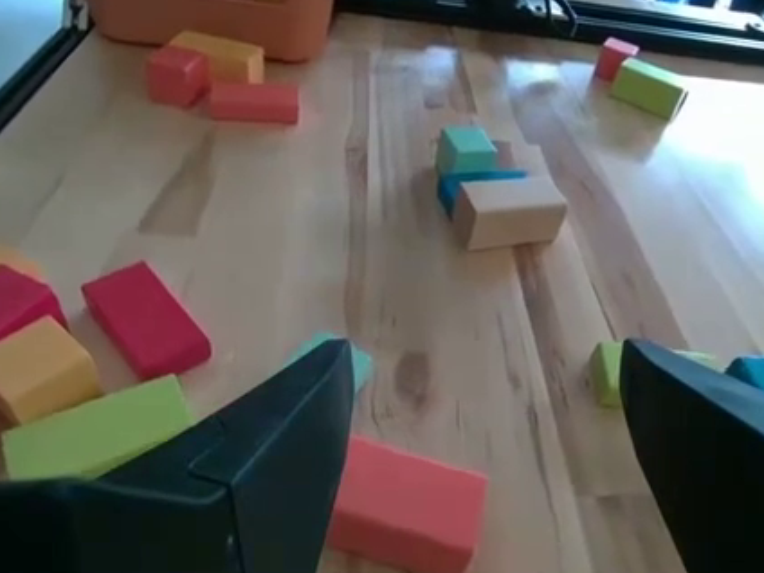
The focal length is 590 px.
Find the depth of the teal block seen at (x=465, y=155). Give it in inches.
14.7 inches
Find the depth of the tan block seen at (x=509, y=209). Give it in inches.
13.2 inches
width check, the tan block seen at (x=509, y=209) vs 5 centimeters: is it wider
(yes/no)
no
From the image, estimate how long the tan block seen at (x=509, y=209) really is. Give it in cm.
6.6 centimeters
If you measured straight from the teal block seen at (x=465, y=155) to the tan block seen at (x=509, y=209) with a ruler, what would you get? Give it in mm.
57 millimeters
